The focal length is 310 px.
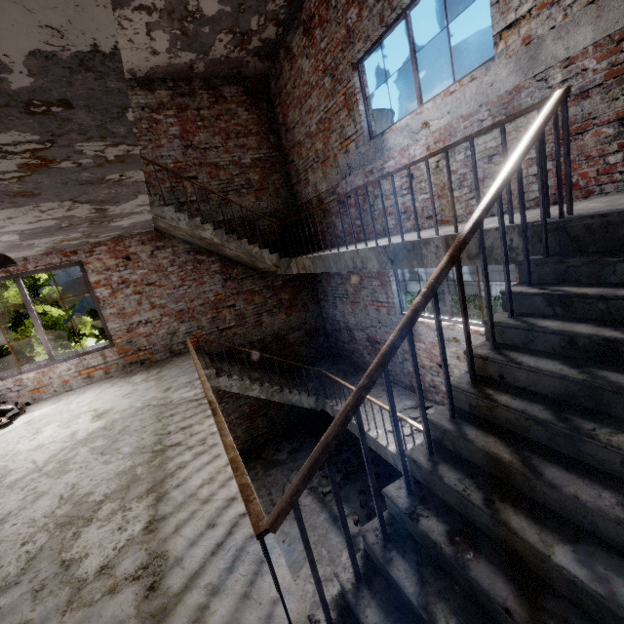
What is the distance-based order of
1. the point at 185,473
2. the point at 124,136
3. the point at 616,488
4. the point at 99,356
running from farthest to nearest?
the point at 99,356, the point at 185,473, the point at 124,136, the point at 616,488

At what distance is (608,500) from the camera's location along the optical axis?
1163 millimetres

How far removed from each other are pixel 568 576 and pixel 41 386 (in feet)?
30.9

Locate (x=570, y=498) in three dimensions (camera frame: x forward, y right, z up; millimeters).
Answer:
(1219, 1011, -729)

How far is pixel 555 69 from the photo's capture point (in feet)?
10.5

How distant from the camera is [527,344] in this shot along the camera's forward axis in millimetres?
1831

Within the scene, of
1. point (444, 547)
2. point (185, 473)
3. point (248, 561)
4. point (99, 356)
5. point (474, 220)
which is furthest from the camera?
point (99, 356)

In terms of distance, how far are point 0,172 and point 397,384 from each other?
736 cm

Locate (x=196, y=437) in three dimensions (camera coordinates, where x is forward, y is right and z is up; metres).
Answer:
(4.02, -1.49, -1.61)

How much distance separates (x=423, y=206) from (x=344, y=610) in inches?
204

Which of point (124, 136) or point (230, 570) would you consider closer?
point (230, 570)

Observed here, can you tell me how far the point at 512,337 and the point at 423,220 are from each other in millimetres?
3868

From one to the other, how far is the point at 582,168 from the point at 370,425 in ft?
16.7

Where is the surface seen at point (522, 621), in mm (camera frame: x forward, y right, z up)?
(1113, 750, -1105)

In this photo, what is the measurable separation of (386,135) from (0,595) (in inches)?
281

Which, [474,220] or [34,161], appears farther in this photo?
[34,161]

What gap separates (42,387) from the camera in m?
7.20

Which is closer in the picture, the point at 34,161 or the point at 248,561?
the point at 248,561

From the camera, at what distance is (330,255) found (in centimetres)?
524

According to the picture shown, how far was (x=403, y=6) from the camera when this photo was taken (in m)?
4.55

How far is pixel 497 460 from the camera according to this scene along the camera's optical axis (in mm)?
1512

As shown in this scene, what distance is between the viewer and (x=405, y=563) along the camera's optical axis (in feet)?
5.04

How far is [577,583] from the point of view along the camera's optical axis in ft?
3.52
